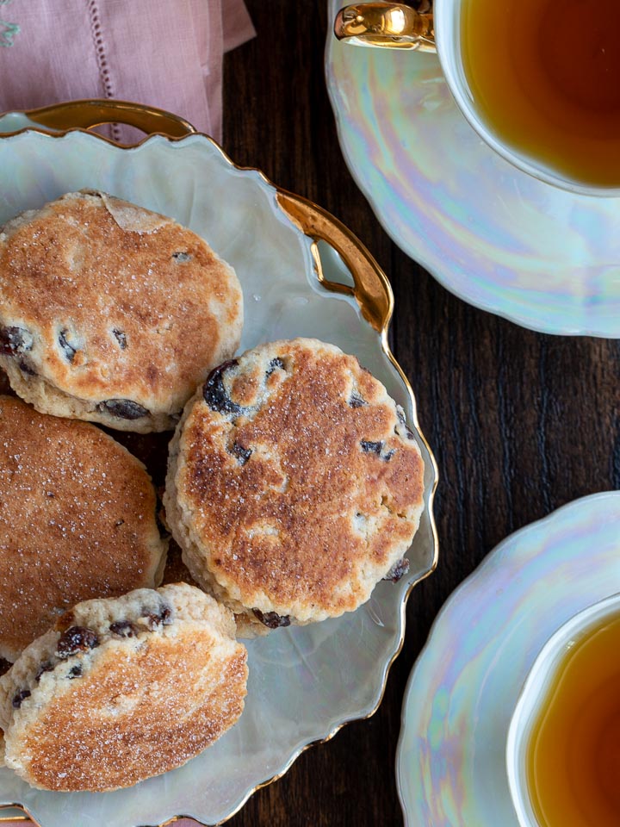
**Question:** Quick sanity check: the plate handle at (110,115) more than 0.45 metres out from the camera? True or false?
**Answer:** False.

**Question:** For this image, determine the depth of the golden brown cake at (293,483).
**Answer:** About 0.327 metres.

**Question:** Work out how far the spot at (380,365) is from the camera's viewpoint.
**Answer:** 0.357 metres or so.

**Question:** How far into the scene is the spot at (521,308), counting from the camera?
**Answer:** Around 0.359 metres.

